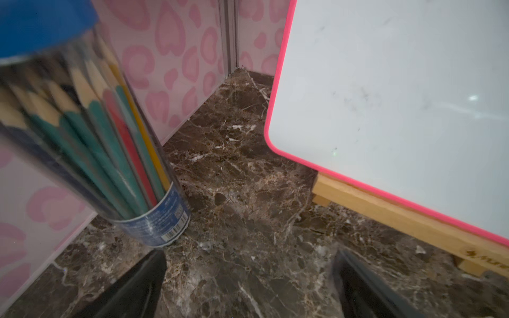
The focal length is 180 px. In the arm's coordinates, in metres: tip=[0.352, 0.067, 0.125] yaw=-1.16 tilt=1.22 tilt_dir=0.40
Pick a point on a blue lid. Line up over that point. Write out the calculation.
Blue lid: at (45, 24)
Where the gripper would land: (248, 293)
Gap right in the picture ≈ -0.075 m
Gap up in the picture ≈ 0.051 m
Picture right, in the arm's axes = (cos(yaw), sin(yaw)) = (cos(-1.16), sin(-1.16)) = (0.399, -0.917)
Picture up, in the arm's axes = (-sin(yaw), cos(yaw)) = (0.917, 0.399)
Move = gap right × picture right + gap up × picture up = -0.075 × (0.399, -0.917) + 0.051 × (0.917, 0.399) = (0.017, 0.089) m
Goal = tip + move = (0.352, 0.067) + (0.017, 0.089) = (0.369, 0.156) m
Length of the move = √(0.017² + 0.089²) = 0.091 m
Lined up before moving (within 0.02 m)? 0.091 ≥ 0.02, so no
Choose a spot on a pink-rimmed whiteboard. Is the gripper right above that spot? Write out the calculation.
Pink-rimmed whiteboard: at (399, 96)
Where the gripper would land: (248, 293)
Gap right in the picture ≈ 0.123 m
Gap up in the picture ≈ 0.106 m
Picture right, in the arm's axes = (cos(yaw), sin(yaw)) = (cos(-1.16), sin(-1.16)) = (0.399, -0.917)
Picture up, in the arm's axes = (-sin(yaw), cos(yaw)) = (0.917, 0.399)
Move = gap right × picture right + gap up × picture up = 0.123 × (0.399, -0.917) + 0.106 × (0.917, 0.399) = (0.146, -0.070) m
Goal = tip + move = (0.352, 0.067) + (0.146, -0.070) = (0.498, -0.003) m
Length of the move = √(0.146² + (-0.070)²) = 0.162 m
Lined up (within 0.02 m)? 0.162 ≥ 0.02, so no
